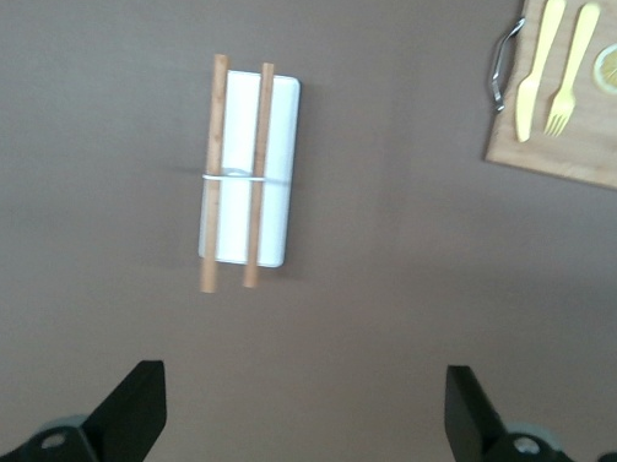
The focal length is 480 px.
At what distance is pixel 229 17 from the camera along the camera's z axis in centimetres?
57.5

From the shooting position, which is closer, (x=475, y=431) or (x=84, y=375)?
(x=475, y=431)

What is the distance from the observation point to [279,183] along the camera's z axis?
0.596m

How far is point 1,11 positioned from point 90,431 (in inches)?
25.35

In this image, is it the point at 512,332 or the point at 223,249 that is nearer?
the point at 223,249

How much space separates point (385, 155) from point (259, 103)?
0.186 metres

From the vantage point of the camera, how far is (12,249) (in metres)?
0.637

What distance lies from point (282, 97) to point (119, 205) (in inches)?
9.90

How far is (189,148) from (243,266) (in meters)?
0.165

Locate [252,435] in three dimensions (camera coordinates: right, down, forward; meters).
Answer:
(-0.077, 0.283, 0.673)

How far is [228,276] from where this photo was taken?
0.634 m

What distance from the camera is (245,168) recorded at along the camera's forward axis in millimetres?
551

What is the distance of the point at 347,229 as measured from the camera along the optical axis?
617mm

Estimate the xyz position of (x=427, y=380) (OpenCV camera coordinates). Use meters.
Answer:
(0.163, 0.204, 0.649)

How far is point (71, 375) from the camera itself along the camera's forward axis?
66.6 cm

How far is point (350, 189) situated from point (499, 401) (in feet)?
1.187

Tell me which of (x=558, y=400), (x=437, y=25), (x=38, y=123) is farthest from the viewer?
(x=558, y=400)

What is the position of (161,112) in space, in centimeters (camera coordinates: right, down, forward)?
(-18.3, -14.9, 59.9)

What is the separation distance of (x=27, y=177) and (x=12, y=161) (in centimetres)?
2.6

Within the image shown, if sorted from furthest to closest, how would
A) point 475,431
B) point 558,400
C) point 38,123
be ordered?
point 558,400, point 38,123, point 475,431

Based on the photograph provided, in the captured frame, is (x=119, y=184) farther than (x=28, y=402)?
No

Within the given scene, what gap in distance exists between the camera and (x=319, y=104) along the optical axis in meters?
0.590

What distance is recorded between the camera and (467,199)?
603 mm
